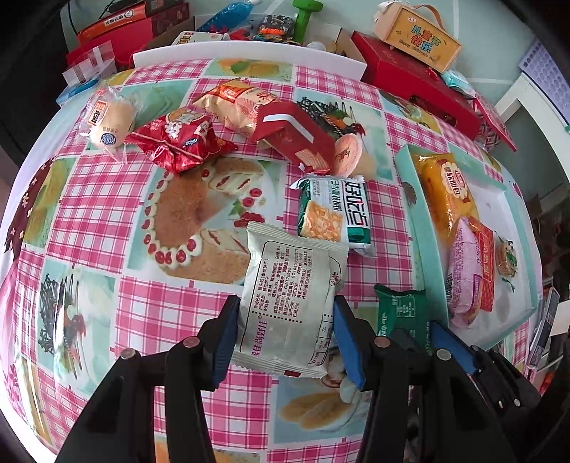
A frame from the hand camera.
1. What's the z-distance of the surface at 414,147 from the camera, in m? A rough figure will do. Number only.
0.20
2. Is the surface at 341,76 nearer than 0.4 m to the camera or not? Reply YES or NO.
YES
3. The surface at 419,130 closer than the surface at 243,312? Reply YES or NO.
NO
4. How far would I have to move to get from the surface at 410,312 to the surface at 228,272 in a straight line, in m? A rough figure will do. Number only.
0.14
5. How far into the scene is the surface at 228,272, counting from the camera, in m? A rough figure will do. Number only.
0.15
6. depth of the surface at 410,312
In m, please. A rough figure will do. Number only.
0.14
